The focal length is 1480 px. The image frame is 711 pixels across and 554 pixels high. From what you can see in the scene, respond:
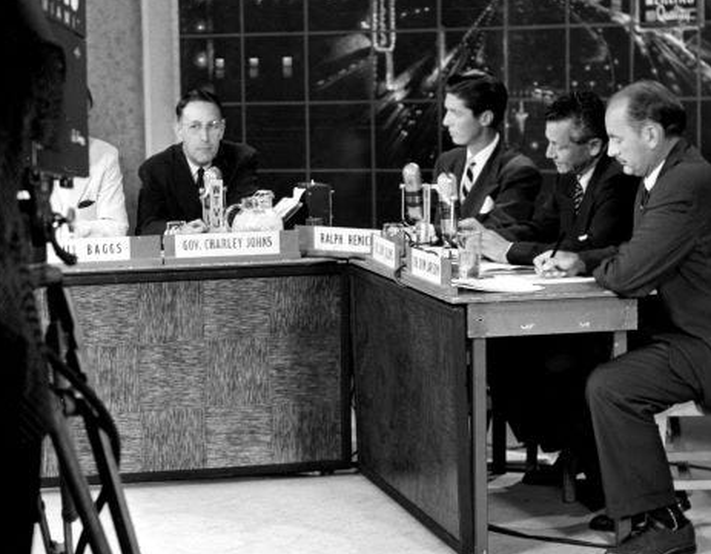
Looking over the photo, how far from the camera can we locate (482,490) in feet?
14.7

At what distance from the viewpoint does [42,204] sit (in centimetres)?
262

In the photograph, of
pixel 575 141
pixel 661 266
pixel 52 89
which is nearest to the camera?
pixel 52 89

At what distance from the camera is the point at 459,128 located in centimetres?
576

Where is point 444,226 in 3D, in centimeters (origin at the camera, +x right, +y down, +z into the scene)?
(30, -17, 492)

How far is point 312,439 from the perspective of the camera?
5.52 metres

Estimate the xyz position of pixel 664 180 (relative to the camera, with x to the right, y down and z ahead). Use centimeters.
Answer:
(95, -30, 461)

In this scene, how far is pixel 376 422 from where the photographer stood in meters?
5.30

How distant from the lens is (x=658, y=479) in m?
4.57

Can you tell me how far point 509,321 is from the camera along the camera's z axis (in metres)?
4.46

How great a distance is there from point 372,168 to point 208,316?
2.10 metres

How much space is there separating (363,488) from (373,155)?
2287 mm

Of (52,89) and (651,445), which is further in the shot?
(651,445)

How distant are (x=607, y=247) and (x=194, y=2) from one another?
2.84 meters

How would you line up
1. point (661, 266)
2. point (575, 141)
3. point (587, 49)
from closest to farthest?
point (661, 266)
point (575, 141)
point (587, 49)

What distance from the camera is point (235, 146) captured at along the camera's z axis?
6041mm

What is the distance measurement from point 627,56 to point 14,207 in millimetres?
5101

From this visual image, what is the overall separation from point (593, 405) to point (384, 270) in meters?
0.88

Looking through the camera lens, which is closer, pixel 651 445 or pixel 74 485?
pixel 74 485

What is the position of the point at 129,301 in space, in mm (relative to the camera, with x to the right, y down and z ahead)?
(-821, 90, 5341)

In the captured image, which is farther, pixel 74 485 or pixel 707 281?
pixel 707 281

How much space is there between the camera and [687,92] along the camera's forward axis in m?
6.86

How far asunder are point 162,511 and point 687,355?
1.87m
